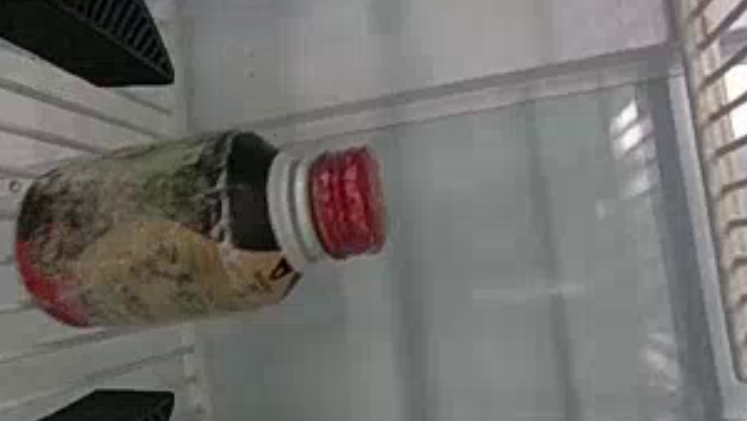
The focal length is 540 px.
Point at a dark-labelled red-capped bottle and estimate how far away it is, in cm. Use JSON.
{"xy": [175, 230], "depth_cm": 17.3}
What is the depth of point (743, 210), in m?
0.247
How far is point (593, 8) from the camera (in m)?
0.274
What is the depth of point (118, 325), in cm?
19.7
